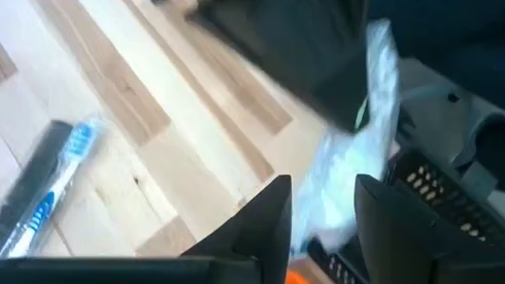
sideways move needed to align with the blue-and-white toothbrush? A rough figure will do. Answer: Left: 8 inches.
Along the approach axis, how far is the blue-and-white toothbrush ahead of the jaws? A rough figure will do. Answer: 7 inches.
